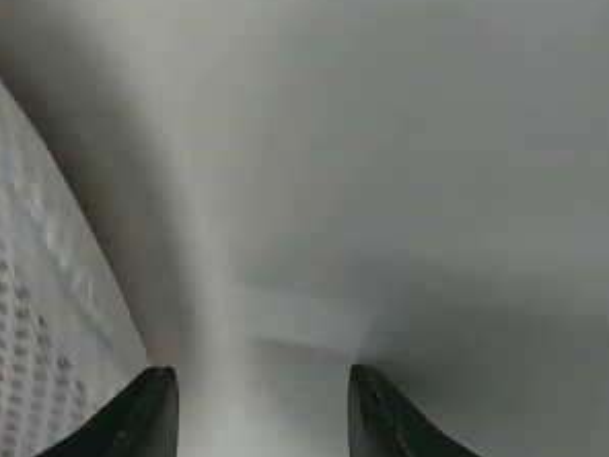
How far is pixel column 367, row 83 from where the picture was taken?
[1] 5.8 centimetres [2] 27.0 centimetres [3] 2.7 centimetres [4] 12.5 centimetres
[4]
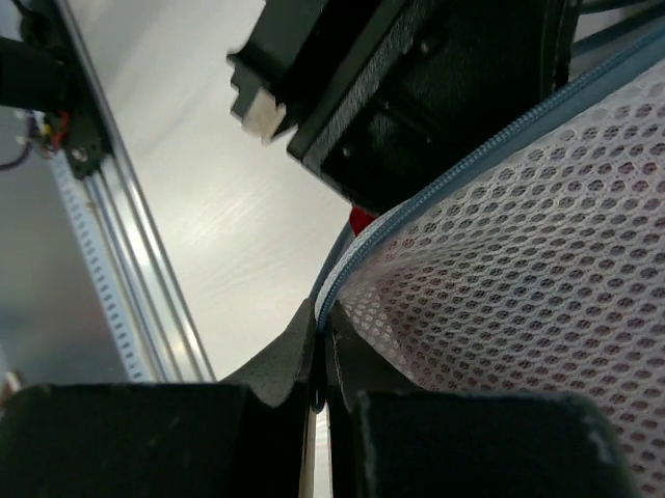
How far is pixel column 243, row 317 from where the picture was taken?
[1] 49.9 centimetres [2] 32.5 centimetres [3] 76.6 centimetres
[2]
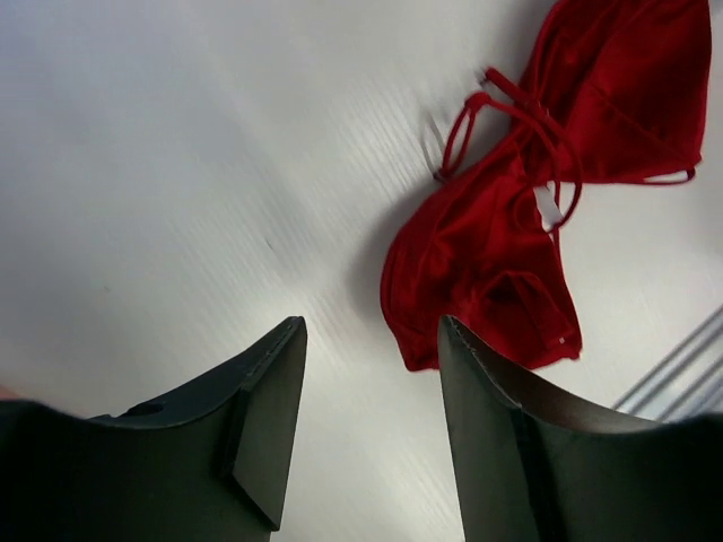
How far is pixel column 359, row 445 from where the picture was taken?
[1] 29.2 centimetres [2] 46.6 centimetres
[1]
